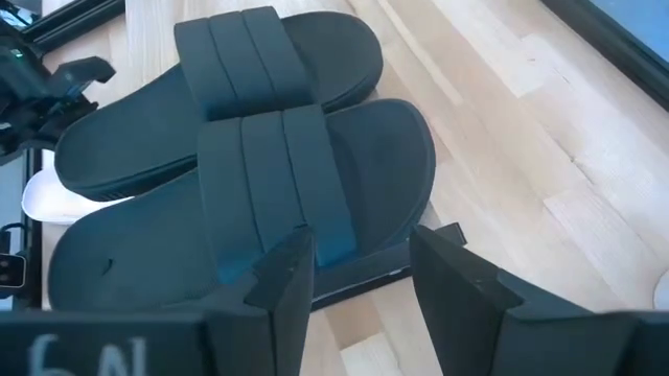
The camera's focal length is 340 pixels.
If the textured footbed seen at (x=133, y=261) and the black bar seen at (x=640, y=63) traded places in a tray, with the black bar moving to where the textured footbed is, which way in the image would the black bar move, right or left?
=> left
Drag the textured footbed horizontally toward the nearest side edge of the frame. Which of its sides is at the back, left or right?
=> right
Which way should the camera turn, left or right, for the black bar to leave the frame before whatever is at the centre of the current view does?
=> left
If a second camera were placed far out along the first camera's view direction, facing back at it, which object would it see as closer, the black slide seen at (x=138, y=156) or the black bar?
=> the black bar
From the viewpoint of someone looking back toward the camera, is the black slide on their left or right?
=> right
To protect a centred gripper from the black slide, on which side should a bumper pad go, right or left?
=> left
